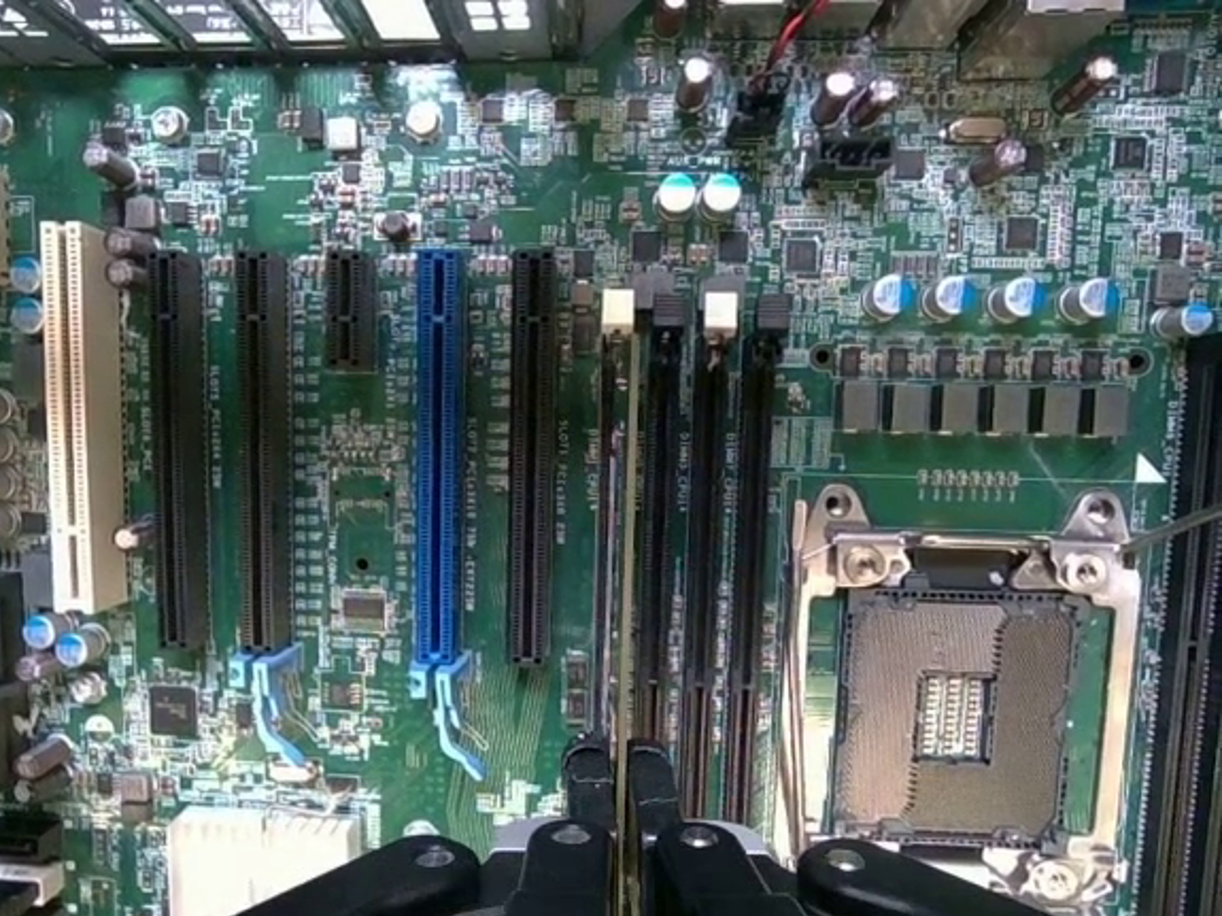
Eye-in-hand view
Teleop here, how wide is the empty processor socket so I can set the jaws? Tell me briefly.

That'd be about 4.8 cm.

depth of the empty processor socket
Tell me briefly.

I'd say 18.6 cm.

